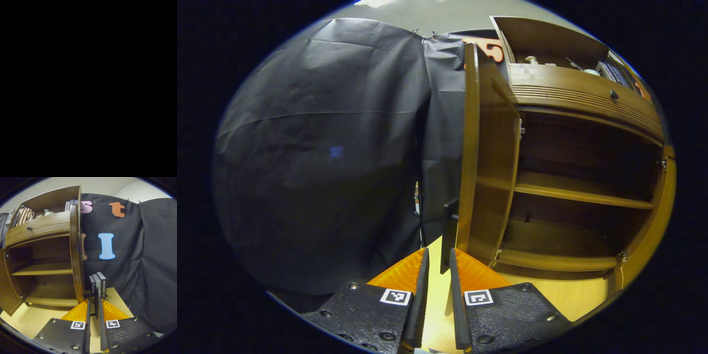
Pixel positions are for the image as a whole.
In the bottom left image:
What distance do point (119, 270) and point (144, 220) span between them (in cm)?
82.3

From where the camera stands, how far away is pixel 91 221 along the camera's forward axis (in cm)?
70.8

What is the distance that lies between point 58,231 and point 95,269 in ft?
1.88

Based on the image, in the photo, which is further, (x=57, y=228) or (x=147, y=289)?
(x=147, y=289)

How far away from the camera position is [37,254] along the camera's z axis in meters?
0.63

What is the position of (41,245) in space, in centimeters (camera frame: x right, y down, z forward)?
(-44.1, -20.7, 61.6)

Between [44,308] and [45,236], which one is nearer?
[45,236]

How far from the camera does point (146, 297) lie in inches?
28.65

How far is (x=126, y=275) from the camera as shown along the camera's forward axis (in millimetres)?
873

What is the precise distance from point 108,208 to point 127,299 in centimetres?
143.6

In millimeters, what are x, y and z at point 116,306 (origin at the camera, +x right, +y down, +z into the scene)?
(218, 374, 526)

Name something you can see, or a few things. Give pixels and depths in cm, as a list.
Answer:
- brown shoe cabinet [43, 229]: 31.0 cm

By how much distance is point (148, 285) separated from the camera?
0.71m

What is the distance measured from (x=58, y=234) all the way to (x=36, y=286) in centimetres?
64.5

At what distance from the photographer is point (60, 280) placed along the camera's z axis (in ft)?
2.37

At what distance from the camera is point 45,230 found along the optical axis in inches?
12.28

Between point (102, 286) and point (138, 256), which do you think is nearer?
point (102, 286)

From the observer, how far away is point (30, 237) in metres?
0.30
